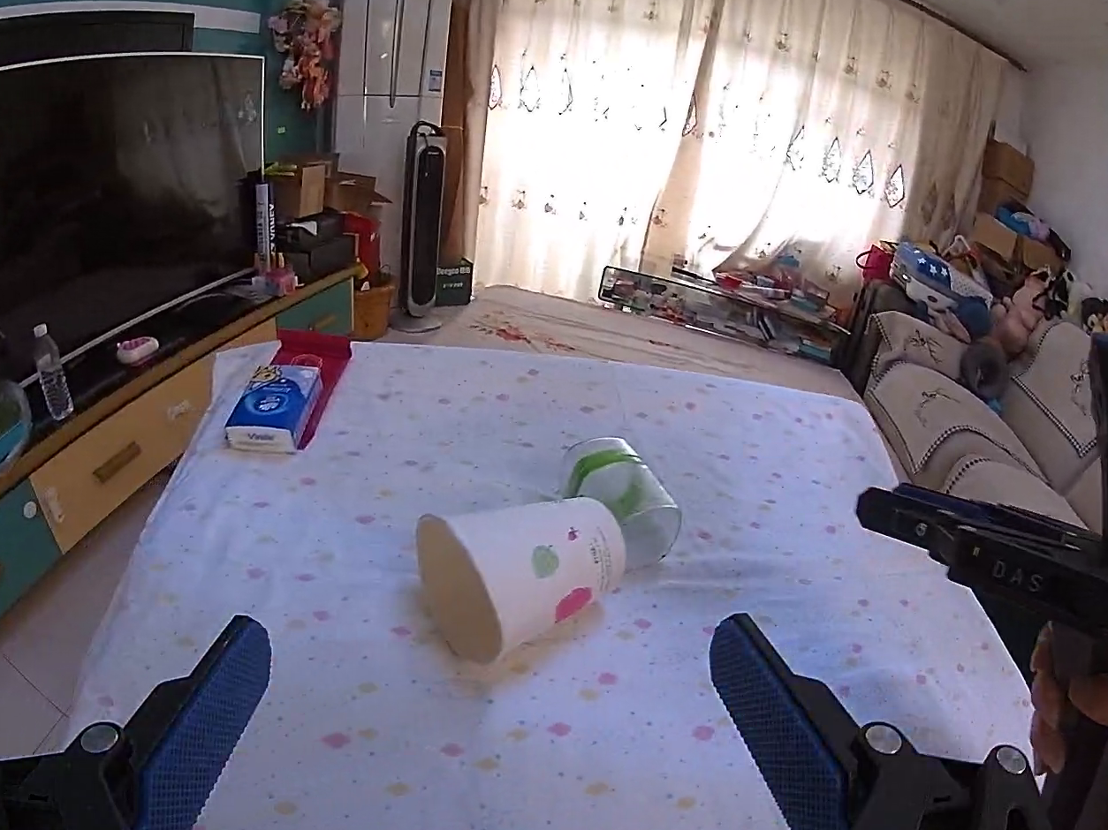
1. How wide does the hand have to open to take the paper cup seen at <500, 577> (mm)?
60
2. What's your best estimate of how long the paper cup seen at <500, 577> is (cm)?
9.8
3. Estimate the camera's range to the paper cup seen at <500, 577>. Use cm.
22.0
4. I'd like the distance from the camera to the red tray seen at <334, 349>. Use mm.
445
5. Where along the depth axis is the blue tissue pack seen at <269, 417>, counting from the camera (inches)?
14.1
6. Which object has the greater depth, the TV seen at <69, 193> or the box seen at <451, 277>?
box
